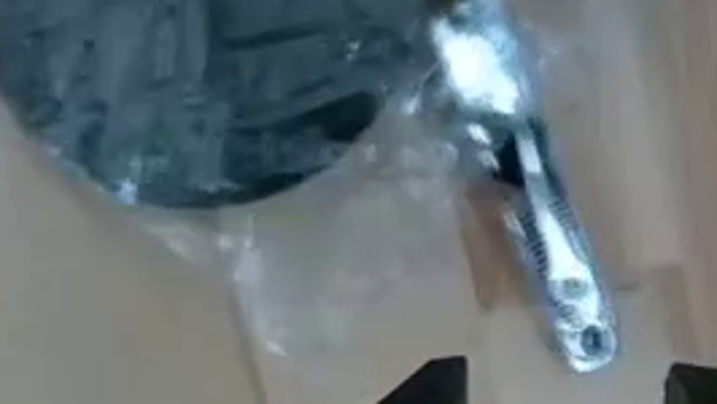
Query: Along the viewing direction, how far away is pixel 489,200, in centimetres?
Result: 17.1
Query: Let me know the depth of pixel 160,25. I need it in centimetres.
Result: 14.8
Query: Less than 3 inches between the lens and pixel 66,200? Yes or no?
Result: no
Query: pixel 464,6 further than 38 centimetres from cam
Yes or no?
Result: no
